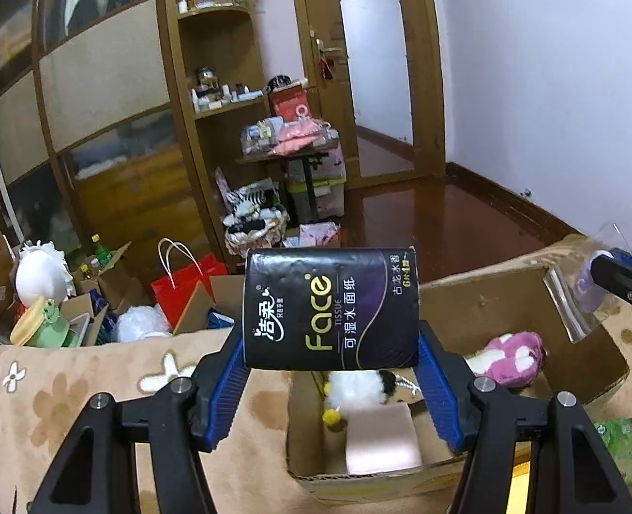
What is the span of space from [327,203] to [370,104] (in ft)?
2.530

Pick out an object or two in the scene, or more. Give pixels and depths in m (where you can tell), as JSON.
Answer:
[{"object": "open cardboard box", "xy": [472, 291], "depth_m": 0.236}, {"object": "pink plush", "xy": [513, 356], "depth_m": 0.209}, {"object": "green packet", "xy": [620, 443]}, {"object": "white-and-black plush", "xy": [361, 385], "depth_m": 0.235}, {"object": "black tissue pack", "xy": [332, 308], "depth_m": 0.098}, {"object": "brown flowered blanket", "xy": [70, 397]}]

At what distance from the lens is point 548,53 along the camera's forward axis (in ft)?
2.568

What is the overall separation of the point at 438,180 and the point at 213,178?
153.1cm

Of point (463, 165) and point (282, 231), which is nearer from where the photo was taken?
point (282, 231)

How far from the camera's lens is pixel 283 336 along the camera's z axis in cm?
9.7

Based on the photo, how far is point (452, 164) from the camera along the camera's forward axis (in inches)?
75.41

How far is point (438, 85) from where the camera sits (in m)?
1.633

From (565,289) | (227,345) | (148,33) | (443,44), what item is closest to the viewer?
(227,345)

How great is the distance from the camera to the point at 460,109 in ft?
5.350

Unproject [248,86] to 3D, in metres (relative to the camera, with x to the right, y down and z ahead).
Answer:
(-0.318, -0.770, 1.184)

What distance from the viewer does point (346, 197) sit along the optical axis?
1892mm

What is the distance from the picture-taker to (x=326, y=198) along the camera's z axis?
1.498 metres

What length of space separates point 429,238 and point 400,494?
1322 mm

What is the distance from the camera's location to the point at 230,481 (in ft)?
0.690

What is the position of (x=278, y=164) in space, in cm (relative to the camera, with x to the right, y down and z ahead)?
(-18.8, -45.2, 142.0)

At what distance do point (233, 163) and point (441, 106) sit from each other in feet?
4.638

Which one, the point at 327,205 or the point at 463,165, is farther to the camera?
the point at 463,165
